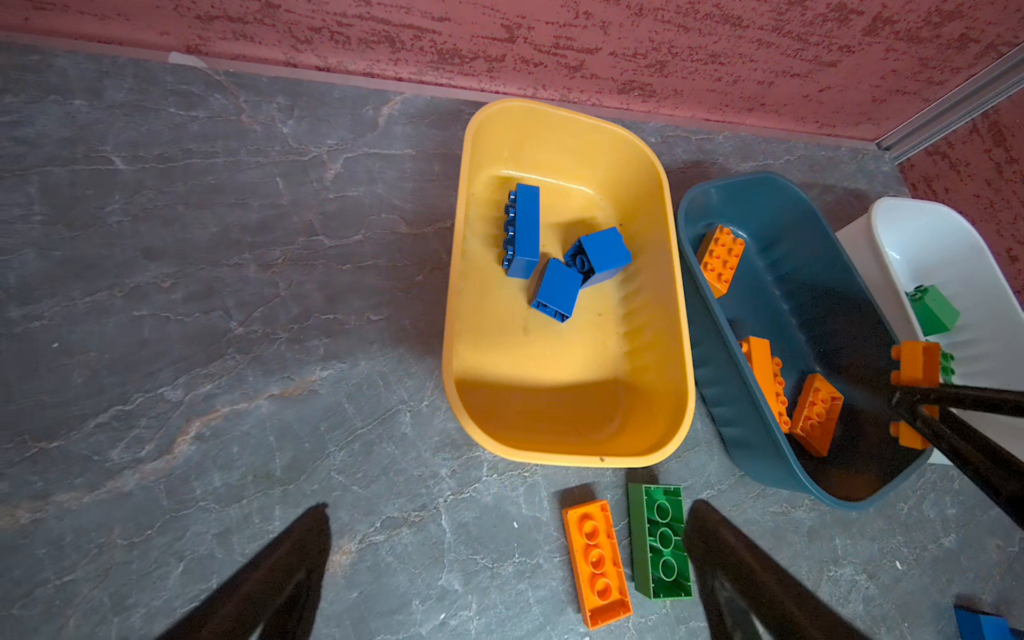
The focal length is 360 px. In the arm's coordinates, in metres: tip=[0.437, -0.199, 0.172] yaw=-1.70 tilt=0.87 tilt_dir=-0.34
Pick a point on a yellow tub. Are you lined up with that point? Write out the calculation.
Yellow tub: pixel (554, 388)
Going straight down, the gripper lands at: (446, 493)
Error right in the picture: about 0.078 m
Error up in the picture: about 0.067 m
Picture right, in the arm's axes = (cos(yaw), sin(yaw)) = (cos(-1.70), sin(-1.70)) = (-0.129, -0.992)
Picture up, in the arm's axes = (-sin(yaw), cos(yaw)) = (0.992, -0.129)
Move = error right * picture right + error up * picture up = 0.078 * (-0.129, -0.992) + 0.067 * (0.992, -0.129) = (0.056, -0.086) m
Target = tip + move = (0.437, -0.199) + (0.056, -0.086) = (0.493, -0.285) m
Length of the move = sqrt(0.056^2 + (-0.086)^2) = 0.103 m
Lined up (within 0.02 m)? 0.103 >= 0.02, so no
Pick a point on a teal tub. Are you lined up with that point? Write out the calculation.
Teal tub: pixel (803, 288)
Going straight down, the gripper lands at: (446, 493)
Error right in the picture: about 0.327 m
Error up in the picture: about 0.161 m
Picture right, in the arm's axes = (cos(yaw), sin(yaw)) = (cos(-1.70), sin(-1.70)) = (-0.129, -0.992)
Picture up, in the arm's axes = (-sin(yaw), cos(yaw)) = (0.992, -0.129)
Move = error right * picture right + error up * picture up = 0.327 * (-0.129, -0.992) + 0.161 * (0.992, -0.129) = (0.118, -0.345) m
Target = tip + move = (0.437, -0.199) + (0.118, -0.345) = (0.555, -0.544) m
Length of the move = sqrt(0.118^2 + (-0.345)^2) = 0.365 m
Lined up (within 0.02 m)? 0.365 >= 0.02, so no
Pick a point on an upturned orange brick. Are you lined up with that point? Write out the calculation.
Upturned orange brick: pixel (596, 562)
Going straight down, the gripper lands at: (446, 493)
Error right in the picture: about 0.101 m
Error up in the picture: about -0.041 m
Picture right, in the arm's axes = (cos(yaw), sin(yaw)) = (cos(-1.70), sin(-1.70)) = (-0.129, -0.992)
Picture up, in the arm's axes = (-sin(yaw), cos(yaw)) = (0.992, -0.129)
Move = error right * picture right + error up * picture up = 0.101 * (-0.129, -0.992) + (-0.041) * (0.992, -0.129) = (-0.054, -0.095) m
Target = tip + move = (0.437, -0.199) + (-0.054, -0.095) = (0.383, -0.294) m
Length of the move = sqrt((-0.054)^2 + (-0.095)^2) = 0.109 m
Lined up (within 0.02 m)? 0.109 >= 0.02, so no
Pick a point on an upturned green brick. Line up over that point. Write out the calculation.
Upturned green brick: pixel (662, 539)
Going straight down, the gripper lands at: (446, 493)
Error right in the picture: about 0.149 m
Error up in the picture: about -0.030 m
Picture right, in the arm's axes = (cos(yaw), sin(yaw)) = (cos(-1.70), sin(-1.70)) = (-0.129, -0.992)
Picture up, in the arm's axes = (-sin(yaw), cos(yaw)) = (0.992, -0.129)
Move = error right * picture right + error up * picture up = 0.149 * (-0.129, -0.992) + (-0.030) * (0.992, -0.129) = (-0.049, -0.144) m
Target = tip + move = (0.437, -0.199) + (-0.049, -0.144) = (0.388, -0.343) m
Length of the move = sqrt((-0.049)^2 + (-0.144)^2) = 0.152 m
Already lined up (within 0.02 m)? 0.152 >= 0.02, so no
